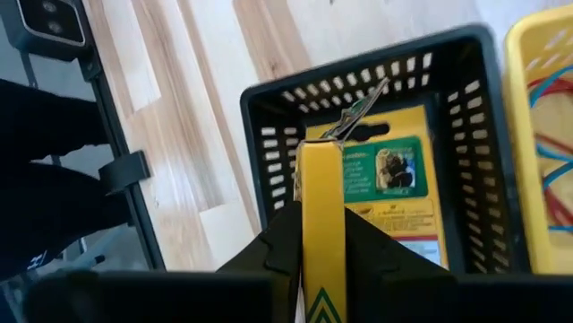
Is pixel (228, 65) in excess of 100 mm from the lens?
yes
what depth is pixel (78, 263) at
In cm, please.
153.5 cm or so.
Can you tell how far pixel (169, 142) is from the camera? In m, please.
Roughly 0.240 m.
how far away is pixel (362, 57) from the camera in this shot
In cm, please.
Depth: 12.8 cm.
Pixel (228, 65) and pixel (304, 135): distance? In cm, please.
About 8.1 cm apart.
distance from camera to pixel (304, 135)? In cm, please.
About 18.9 cm.
